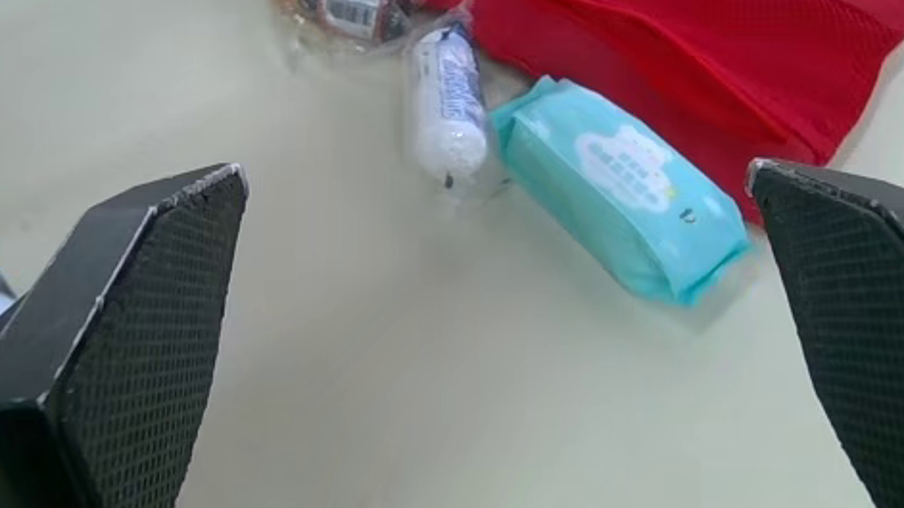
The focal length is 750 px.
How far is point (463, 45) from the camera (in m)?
0.305
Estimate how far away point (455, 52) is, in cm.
30.1
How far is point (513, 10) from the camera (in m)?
0.331
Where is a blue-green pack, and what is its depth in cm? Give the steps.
Pixel: (620, 190)
Opposite edges: (525, 96), (716, 279)
Apparent span = sqrt((716 - 525)**2 + (279 - 96)**2) = 265 px
True span ~ 9.7 cm
Depth = focal length * true span / apparent span = 750 * 9.7 / 265 = 27.5 cm
